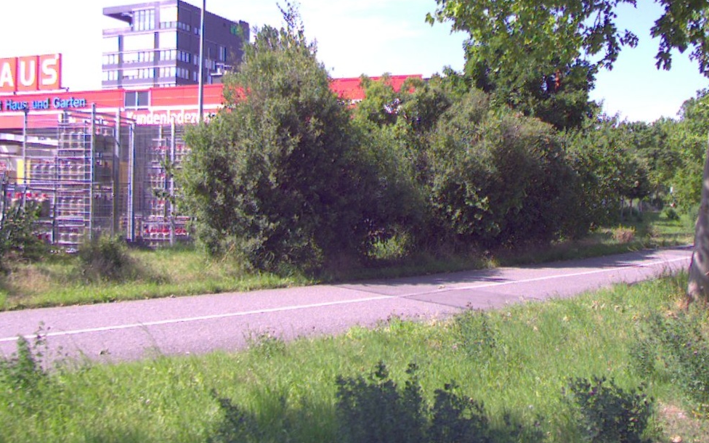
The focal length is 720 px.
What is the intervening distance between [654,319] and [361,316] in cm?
340

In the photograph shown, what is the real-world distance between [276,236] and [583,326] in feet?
20.6

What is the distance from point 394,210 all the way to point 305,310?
17.7 feet

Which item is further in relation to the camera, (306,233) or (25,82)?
(25,82)

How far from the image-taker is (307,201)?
1264 centimetres

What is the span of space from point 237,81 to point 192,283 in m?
4.91

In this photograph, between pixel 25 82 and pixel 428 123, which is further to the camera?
pixel 25 82

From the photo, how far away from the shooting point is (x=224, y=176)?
509 inches

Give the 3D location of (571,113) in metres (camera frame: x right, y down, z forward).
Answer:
(9.17, -4.43, 30.96)

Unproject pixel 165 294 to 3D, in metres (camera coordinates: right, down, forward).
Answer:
(-2.77, 1.03, 10.50)

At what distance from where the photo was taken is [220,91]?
42.9 feet

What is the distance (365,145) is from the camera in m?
16.0

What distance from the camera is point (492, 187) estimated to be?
16794mm

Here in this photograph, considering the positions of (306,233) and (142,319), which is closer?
(142,319)

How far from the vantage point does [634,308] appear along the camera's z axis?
9.35 metres

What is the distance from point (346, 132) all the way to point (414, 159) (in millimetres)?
3330

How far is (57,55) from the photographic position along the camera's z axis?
56888 millimetres

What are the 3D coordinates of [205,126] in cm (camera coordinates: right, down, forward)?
(-280, -172, 1341)

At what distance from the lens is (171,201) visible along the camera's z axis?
45.8 feet

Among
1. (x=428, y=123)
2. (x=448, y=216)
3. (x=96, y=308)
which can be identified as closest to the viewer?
(x=96, y=308)

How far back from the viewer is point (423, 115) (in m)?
18.7

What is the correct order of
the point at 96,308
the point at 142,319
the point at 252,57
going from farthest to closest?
1. the point at 252,57
2. the point at 96,308
3. the point at 142,319

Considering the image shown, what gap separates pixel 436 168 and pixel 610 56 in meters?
5.13
